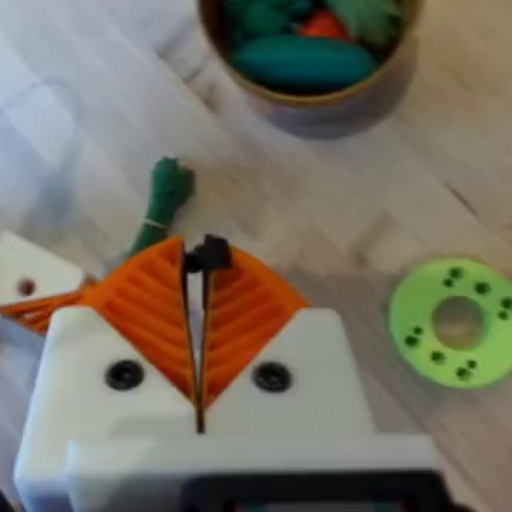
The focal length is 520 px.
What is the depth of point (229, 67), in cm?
35.2
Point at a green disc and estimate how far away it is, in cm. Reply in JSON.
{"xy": [471, 367], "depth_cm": 37.5}
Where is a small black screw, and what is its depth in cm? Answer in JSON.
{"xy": [272, 377], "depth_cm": 14.0}
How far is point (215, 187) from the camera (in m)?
0.447
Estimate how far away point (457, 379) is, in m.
0.371
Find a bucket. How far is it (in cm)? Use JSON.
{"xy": [342, 105], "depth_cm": 36.9}
